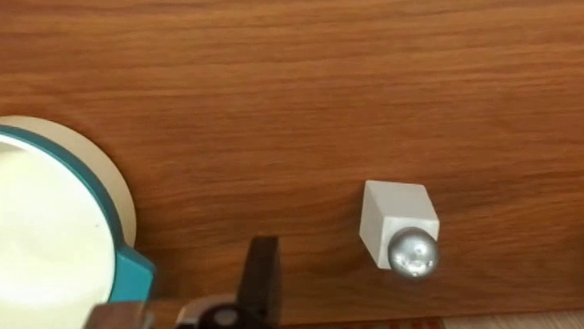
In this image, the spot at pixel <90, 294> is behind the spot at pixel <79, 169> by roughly 4.6 cm.
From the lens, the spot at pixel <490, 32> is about 32.0 cm away.
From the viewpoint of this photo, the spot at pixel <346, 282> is 35.8 cm away.
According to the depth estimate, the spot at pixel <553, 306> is 35.7 cm from the camera.
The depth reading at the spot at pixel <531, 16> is 31.7 cm.
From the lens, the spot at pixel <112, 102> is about 33.8 cm away.
